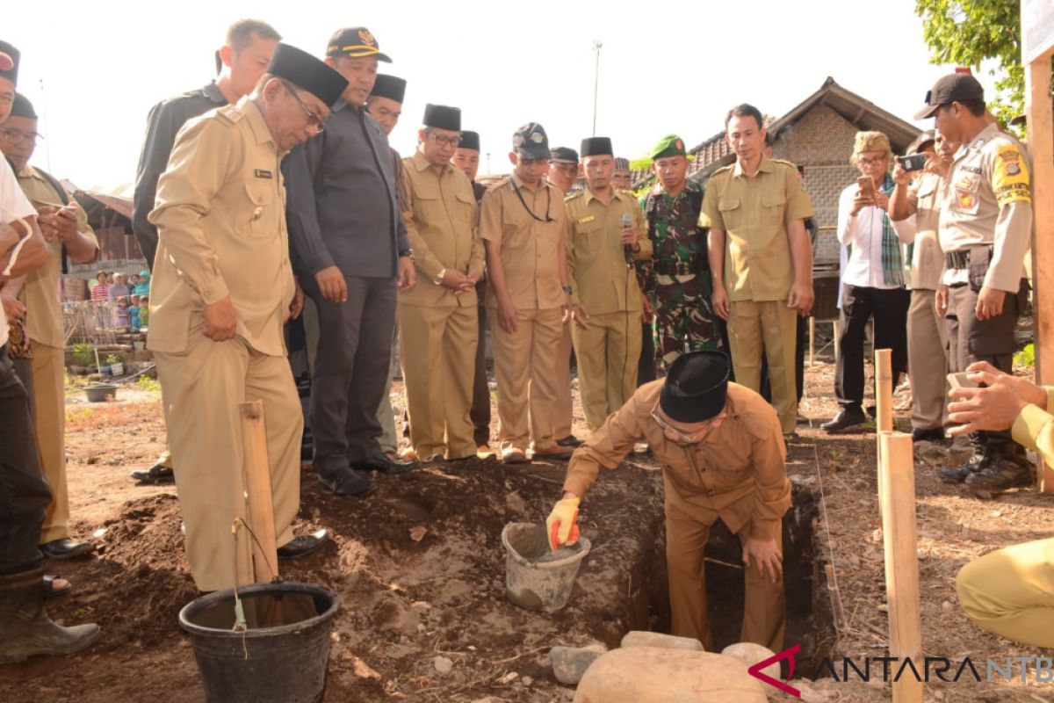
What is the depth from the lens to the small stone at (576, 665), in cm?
314.1
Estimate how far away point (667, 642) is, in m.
3.293
